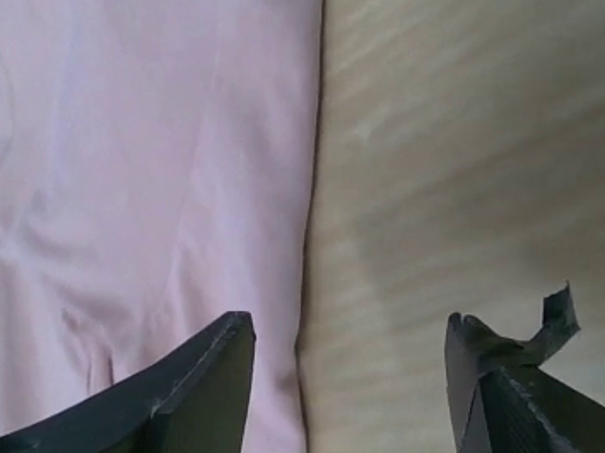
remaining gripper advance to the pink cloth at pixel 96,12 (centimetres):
13
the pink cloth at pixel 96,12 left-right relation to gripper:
left
